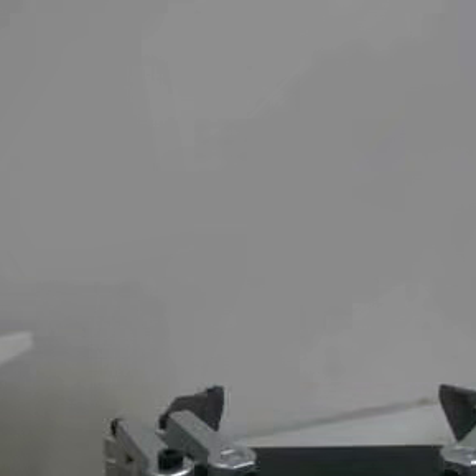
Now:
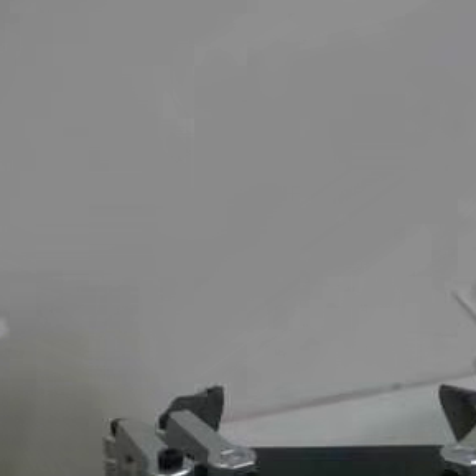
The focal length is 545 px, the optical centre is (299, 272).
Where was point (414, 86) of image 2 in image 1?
[440, 93]
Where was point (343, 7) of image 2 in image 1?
[367, 14]
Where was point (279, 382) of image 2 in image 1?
[302, 395]
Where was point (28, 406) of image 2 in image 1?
[51, 417]
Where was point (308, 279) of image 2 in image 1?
[332, 289]
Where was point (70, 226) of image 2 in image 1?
[92, 237]
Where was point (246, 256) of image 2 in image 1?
[269, 266]
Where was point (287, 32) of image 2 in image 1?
[310, 40]
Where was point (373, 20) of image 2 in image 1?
[397, 27]
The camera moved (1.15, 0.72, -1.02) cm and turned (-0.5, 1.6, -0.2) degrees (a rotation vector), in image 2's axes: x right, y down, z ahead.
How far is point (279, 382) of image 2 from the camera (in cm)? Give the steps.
In image 1: (302, 395)
Lens distortion: small
Without the rotation = (302, 395) rotated by (0.5, -1.6, 0.2) degrees = (286, 390)
Disparity in y = 390 - 382 = 8 px, too small to triangulate
Estimated depth ~ 72.3 cm
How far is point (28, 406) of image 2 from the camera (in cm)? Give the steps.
In image 1: (51, 417)
Lens distortion: small
Without the rotation = (51, 417) rotated by (0.5, -1.6, 0.2) degrees = (32, 413)
Disparity in y = 413 - 406 = 7 px, too small to triangulate
Estimated depth ~ 73.1 cm
